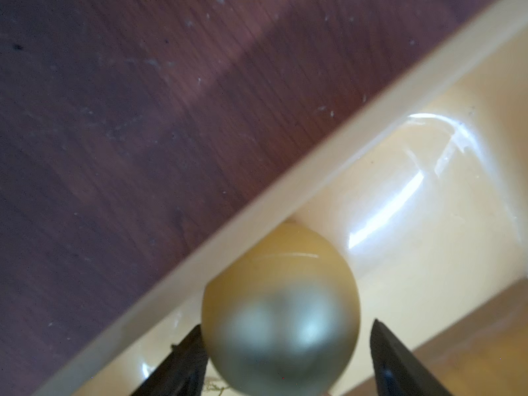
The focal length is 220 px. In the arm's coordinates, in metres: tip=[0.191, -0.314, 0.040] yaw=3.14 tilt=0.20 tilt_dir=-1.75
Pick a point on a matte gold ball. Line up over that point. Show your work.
Matte gold ball: pixel (305, 349)
Where the gripper would land: (289, 289)
Error right in the picture ≈ 0.005 m
Error up in the picture ≈ 0.006 m (measured parallel to the ground, though from here the point appears below the landing spot)
Picture right, in the arm's axes = (cos(yaw), sin(yaw)) = (cos(3.14), sin(3.14)) = (-1.000, 0.002)
Picture up, in the arm's axes = (-sin(yaw), cos(yaw)) = (-0.002, -1.000)
Move = error right × picture right + error up × picture up = 0.005 × (-1.000, 0.002) + 0.006 × (-0.002, -1.000) = (-0.005, -0.006) m
Goal = tip + move = (0.191, -0.314) + (-0.005, -0.006) = (0.186, -0.320) m
Distance to move = √((-0.005)² + (-0.006)²) = 0.008 m
Lined up to begin with (within 0.02 m)? 0.008 < 0.02, so yes
